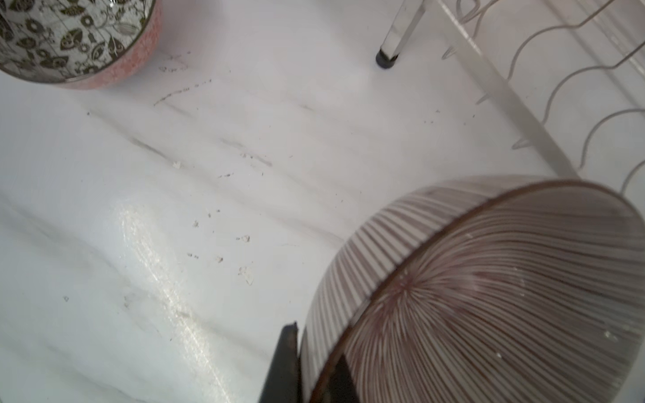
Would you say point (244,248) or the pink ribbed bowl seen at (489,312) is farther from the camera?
Point (244,248), I'd say.
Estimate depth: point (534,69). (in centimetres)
Approximately 25.4 cm.
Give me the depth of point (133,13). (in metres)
Close to 0.214 m.
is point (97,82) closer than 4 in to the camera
nope
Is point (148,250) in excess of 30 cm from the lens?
nope
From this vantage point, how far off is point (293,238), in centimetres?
Close to 22.6 cm.
